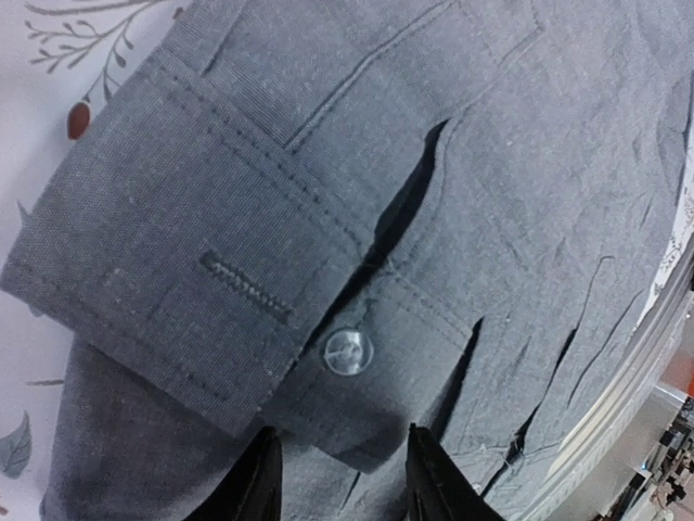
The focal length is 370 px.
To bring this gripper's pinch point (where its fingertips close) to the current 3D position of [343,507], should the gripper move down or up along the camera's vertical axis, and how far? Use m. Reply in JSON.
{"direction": "down", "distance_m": 0.038}

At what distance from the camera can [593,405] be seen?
20.3 centimetres

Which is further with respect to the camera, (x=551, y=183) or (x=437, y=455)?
(x=551, y=183)

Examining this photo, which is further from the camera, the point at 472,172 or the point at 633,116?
the point at 633,116

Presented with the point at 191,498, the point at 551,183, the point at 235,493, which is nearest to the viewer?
the point at 235,493

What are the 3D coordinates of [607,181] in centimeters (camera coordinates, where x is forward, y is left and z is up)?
(12.5, -11.0, 3.1)

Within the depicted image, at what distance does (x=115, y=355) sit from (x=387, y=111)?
7.8 cm

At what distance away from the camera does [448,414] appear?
117 millimetres

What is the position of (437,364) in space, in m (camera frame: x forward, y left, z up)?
(0.104, -0.028, -0.032)

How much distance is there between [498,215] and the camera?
0.101 meters

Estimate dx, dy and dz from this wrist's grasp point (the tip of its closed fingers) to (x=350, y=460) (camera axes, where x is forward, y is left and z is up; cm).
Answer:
(0.3, -0.2, -0.8)

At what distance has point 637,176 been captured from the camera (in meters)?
0.139

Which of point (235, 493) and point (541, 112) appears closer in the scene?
point (235, 493)

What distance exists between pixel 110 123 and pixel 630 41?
194 millimetres

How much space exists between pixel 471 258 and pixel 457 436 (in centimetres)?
6.9

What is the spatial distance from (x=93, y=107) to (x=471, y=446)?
0.162 meters

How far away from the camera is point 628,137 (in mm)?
125

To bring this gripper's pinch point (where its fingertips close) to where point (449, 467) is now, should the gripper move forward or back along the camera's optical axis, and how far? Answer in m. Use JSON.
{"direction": "back", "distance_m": 0.024}

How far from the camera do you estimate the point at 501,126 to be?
0.094 m

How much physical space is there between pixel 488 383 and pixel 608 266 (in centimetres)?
8.3

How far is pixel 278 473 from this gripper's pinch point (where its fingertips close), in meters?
0.020

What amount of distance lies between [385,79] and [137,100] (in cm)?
5.4

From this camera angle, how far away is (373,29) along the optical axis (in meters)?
0.076

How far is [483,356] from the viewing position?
11.6 cm

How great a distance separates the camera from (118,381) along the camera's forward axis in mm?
71

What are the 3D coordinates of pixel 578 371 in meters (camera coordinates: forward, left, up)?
(0.153, -0.117, -0.058)

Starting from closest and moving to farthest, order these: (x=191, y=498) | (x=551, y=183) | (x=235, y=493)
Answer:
1. (x=235, y=493)
2. (x=191, y=498)
3. (x=551, y=183)
